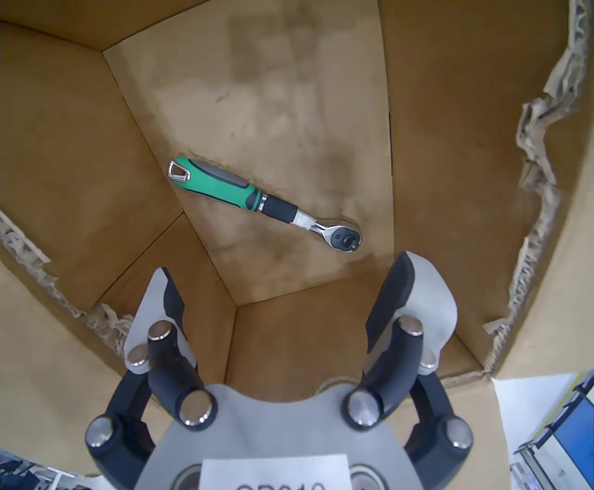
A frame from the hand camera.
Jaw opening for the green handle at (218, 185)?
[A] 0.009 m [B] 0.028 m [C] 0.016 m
[B] 0.028 m
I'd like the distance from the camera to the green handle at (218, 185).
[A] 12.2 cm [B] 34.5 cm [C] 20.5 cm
[C] 20.5 cm
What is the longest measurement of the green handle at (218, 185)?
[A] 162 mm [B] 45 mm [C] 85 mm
[C] 85 mm
